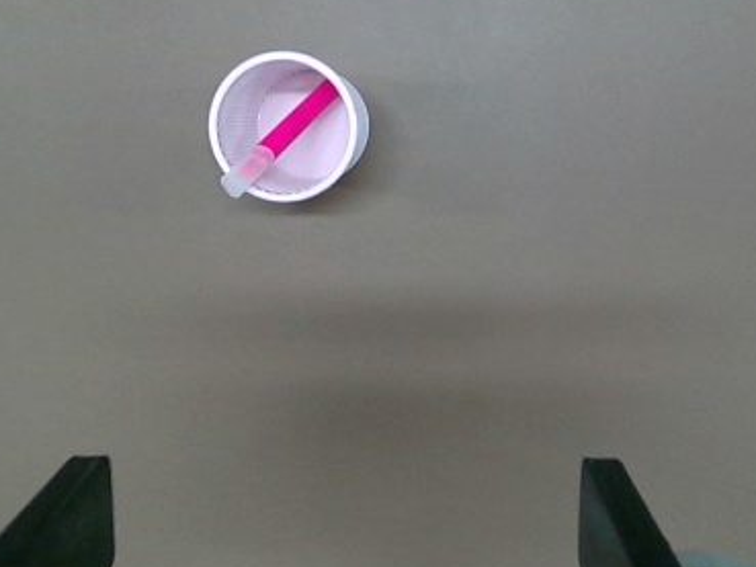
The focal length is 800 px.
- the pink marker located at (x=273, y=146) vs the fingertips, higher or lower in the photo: higher
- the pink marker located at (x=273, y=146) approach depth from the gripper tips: 360 mm
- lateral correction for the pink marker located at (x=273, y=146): left by 73 mm
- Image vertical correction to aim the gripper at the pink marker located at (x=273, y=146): up
